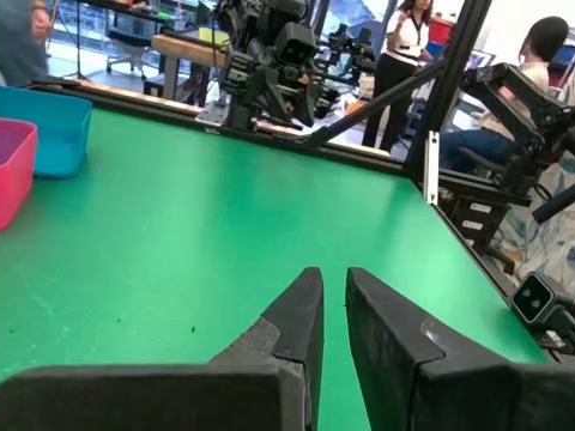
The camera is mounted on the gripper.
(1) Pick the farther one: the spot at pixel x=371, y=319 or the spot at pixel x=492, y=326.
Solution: Between the spot at pixel x=371, y=319 and the spot at pixel x=492, y=326, the more distant from the lens is the spot at pixel x=492, y=326.
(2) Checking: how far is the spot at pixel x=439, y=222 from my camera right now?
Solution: The distance from the camera to the spot at pixel x=439, y=222 is 24.6 inches.
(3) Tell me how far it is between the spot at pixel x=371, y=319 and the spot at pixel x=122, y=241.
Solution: Measured point to point, the spot at pixel x=371, y=319 and the spot at pixel x=122, y=241 are 13.8 inches apart.
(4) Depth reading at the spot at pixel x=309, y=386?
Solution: The range from the camera to the spot at pixel x=309, y=386 is 2.4 inches.
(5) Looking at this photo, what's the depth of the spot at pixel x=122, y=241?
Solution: The photo places the spot at pixel x=122, y=241 at a depth of 15.0 inches.
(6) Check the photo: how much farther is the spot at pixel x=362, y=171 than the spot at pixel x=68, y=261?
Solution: The spot at pixel x=362, y=171 sits deeper in the scene than the spot at pixel x=68, y=261, by 17.0 inches.
